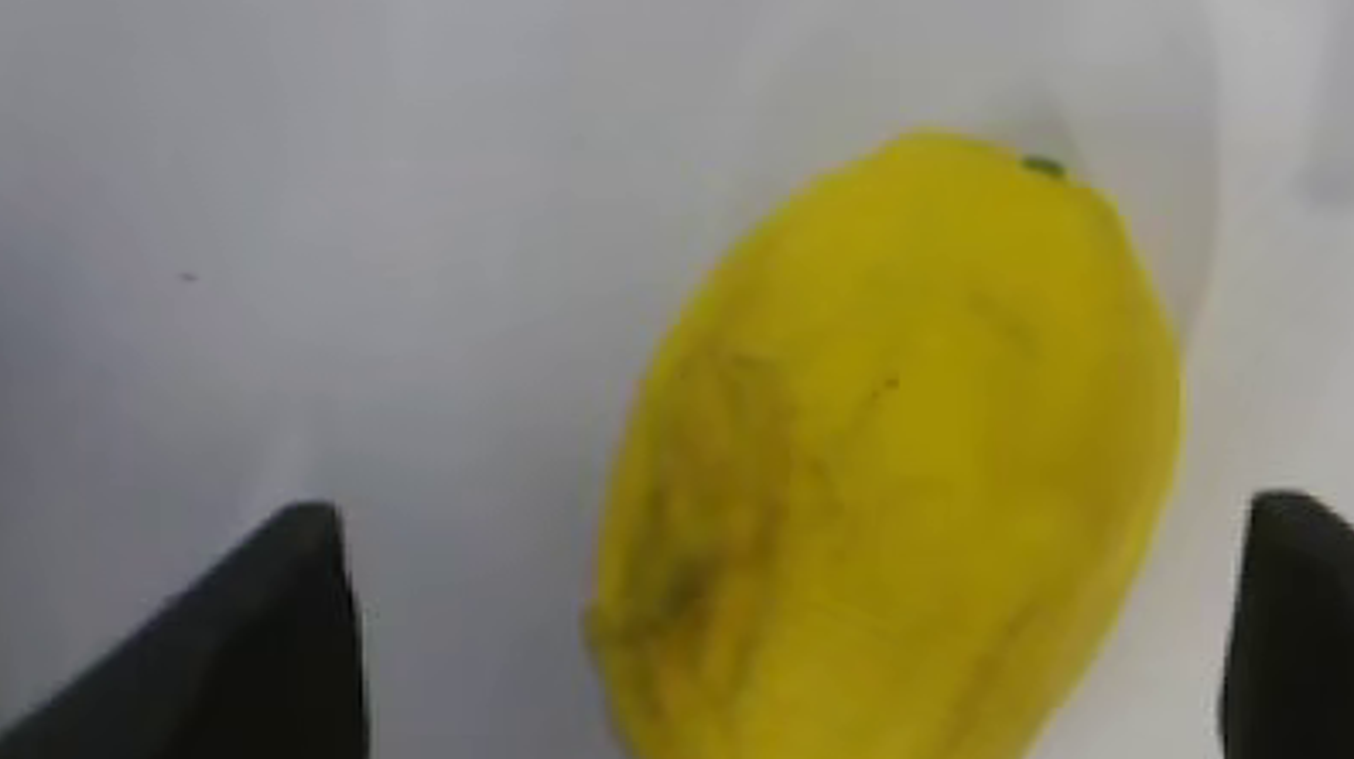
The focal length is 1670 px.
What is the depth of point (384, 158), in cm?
19.4
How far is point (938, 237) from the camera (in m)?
0.14
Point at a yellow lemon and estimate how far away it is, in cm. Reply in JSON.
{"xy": [894, 470], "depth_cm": 13.6}
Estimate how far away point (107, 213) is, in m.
0.20
